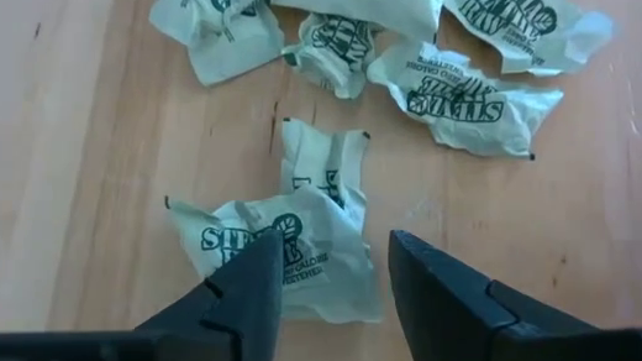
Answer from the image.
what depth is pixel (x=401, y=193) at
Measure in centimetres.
11.8 centimetres
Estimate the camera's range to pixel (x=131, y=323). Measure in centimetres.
11.2 centimetres
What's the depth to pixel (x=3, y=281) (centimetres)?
11.7 centimetres
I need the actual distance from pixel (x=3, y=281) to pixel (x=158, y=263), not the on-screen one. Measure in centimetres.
4.9 centimetres
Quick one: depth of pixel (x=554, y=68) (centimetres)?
11.9 centimetres
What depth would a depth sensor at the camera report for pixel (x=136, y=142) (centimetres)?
12.6 centimetres
